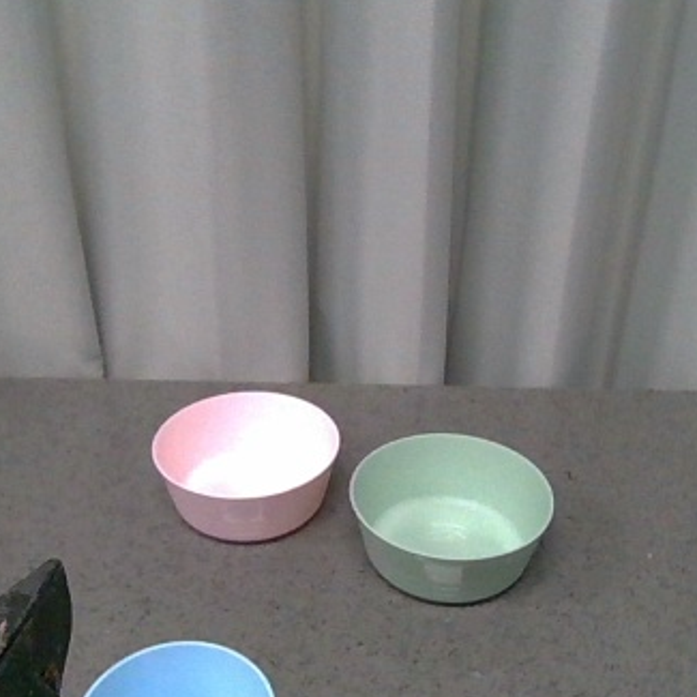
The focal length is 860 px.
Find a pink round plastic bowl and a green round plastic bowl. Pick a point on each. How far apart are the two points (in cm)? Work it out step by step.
Pink round plastic bowl: at (241, 457), depth ≈ 60.1 cm
Green round plastic bowl: at (451, 509), depth ≈ 55.1 cm
Offset in the image plane ≈ 14.4 cm
Depth offset = 60.1 - 55.1 = 5.0 cm
Total distance = √(offset in the image plane² + depth offset²) = √(14.4² + 5.0²) = 15.2 cm
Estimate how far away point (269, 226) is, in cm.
64.1
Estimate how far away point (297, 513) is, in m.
0.530
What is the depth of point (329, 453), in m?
0.551
